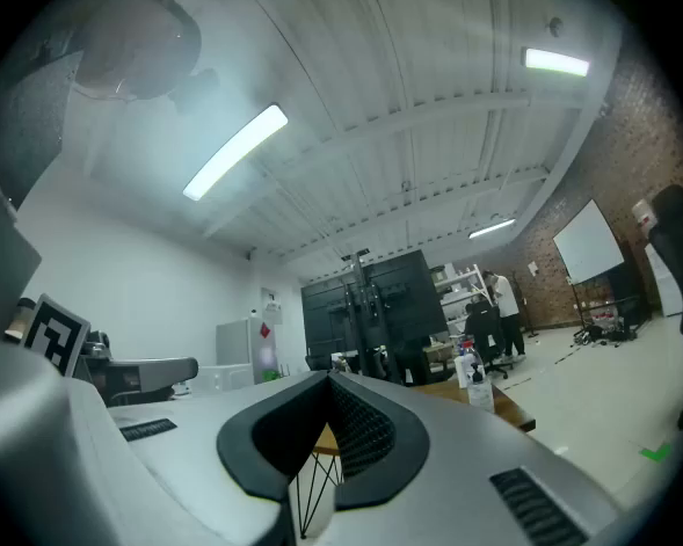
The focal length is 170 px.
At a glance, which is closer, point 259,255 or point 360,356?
point 360,356

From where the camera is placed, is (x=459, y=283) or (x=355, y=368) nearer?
(x=355, y=368)

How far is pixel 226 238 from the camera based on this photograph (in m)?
3.057

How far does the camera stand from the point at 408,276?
5.574 feet

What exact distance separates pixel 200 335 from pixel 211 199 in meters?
2.054

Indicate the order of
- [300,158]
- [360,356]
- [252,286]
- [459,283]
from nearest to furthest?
[360,356]
[300,158]
[252,286]
[459,283]

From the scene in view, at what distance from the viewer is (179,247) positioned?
211.1cm

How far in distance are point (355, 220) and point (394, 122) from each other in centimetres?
200.9

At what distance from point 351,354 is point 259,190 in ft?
9.864

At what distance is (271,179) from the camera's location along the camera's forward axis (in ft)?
6.902

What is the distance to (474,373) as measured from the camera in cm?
56.8

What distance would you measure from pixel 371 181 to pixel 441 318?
2286mm

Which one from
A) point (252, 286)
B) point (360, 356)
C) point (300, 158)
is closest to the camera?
point (360, 356)

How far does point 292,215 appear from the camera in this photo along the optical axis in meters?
3.007

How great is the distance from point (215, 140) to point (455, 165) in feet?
11.832

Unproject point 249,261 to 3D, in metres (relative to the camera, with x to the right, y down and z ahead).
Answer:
(-1.957, -0.261, 3.476)

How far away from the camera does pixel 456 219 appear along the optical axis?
4.089 m

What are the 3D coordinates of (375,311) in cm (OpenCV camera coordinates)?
(32.2, 36.2, 163.3)

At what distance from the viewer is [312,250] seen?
12.637 feet

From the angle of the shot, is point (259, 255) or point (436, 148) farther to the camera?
point (259, 255)

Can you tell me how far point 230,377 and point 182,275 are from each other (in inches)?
74.83

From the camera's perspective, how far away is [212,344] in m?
2.118

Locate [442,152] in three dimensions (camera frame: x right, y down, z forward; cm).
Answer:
(161.2, -191.1, 230.0)
